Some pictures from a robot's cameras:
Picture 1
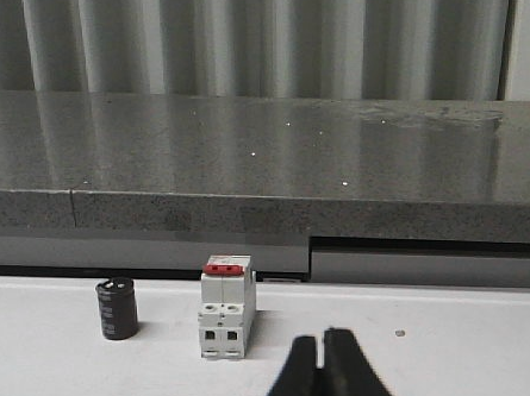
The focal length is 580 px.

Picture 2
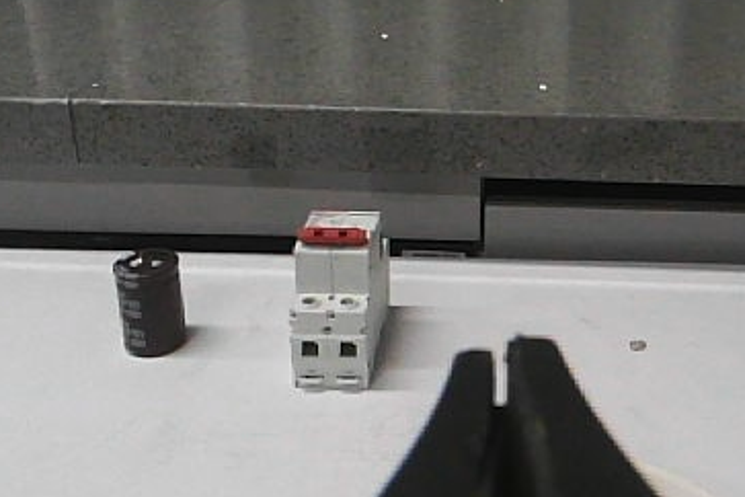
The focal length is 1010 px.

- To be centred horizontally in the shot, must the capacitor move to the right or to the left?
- right
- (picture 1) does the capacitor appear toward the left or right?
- left
